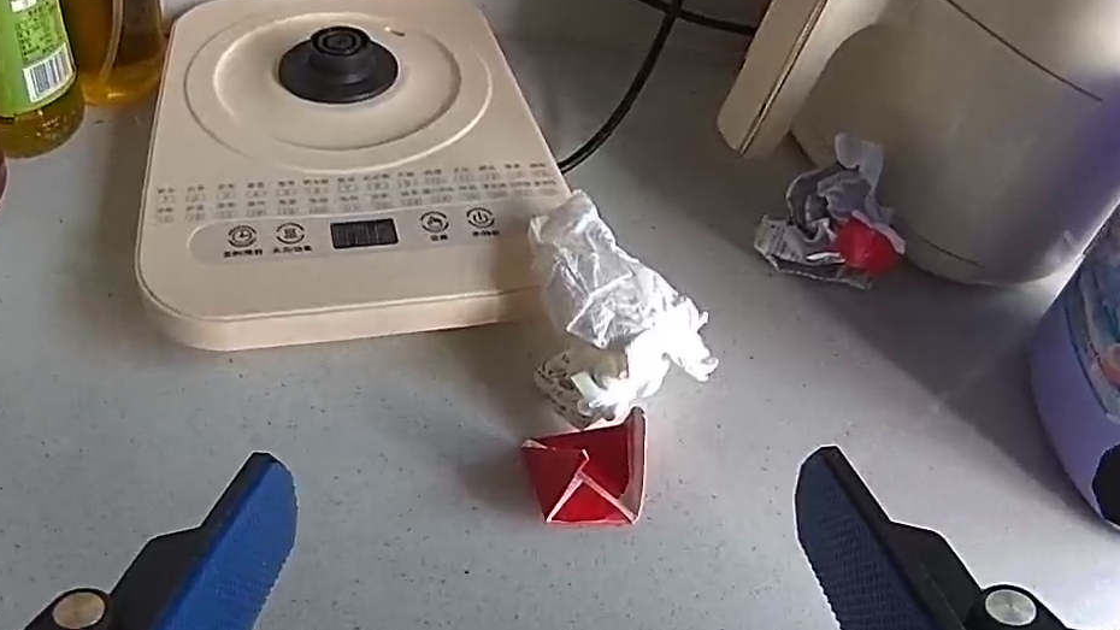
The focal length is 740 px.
**Picture the camera frozen in place: which way must the cream base plate at [290, 223] move to reach the horizontal centre of the image?**
Right

**Which direction, right or left, would a robot push the red torn carton at [585, 478] to get it to the cream base plate at [290, 223]?**
Left

**If someone slid the red torn carton at [585, 478] over to the cream base plate at [290, 223], would it travel up or down in the frame?**
Up

**Is the red torn carton at [585, 478] too broad to fit between fingers with a 0.02 m opening?**
Yes

